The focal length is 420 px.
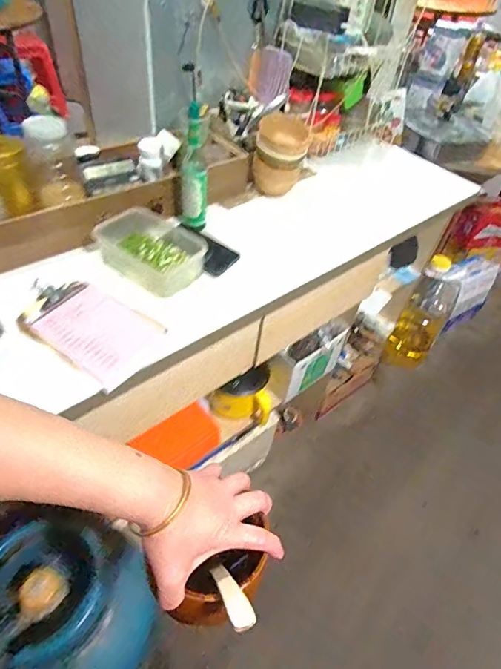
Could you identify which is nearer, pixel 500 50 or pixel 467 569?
pixel 467 569

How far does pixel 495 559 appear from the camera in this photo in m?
1.458

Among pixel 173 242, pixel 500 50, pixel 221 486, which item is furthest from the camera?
pixel 500 50

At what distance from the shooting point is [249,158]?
37.81 inches

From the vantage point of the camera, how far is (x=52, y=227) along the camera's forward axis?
29.67 inches

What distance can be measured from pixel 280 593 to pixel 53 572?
0.853 meters

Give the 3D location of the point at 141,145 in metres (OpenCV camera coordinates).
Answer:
(-0.224, -0.389, 0.858)

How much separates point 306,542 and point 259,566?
1135 mm

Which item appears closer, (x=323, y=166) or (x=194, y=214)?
(x=194, y=214)

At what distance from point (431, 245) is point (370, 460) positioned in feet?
2.554

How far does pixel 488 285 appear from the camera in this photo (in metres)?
1.897

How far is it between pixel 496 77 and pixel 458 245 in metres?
0.797

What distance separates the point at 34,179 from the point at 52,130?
0.314 feet

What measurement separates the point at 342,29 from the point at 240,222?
520 millimetres

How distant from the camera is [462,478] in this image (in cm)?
154.8

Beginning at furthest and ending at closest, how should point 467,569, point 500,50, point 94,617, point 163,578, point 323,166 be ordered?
1. point 500,50
2. point 467,569
3. point 323,166
4. point 94,617
5. point 163,578

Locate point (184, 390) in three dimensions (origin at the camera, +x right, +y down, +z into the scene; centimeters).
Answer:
(-12.2, 10.4, 77.6)

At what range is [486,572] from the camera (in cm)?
143.8

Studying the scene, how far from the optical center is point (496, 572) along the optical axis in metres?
1.437

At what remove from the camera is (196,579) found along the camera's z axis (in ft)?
1.234

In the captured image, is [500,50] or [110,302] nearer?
[110,302]

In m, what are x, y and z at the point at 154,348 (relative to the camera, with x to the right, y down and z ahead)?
(-0.148, 0.022, 0.642)

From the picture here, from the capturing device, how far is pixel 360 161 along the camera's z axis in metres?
1.207
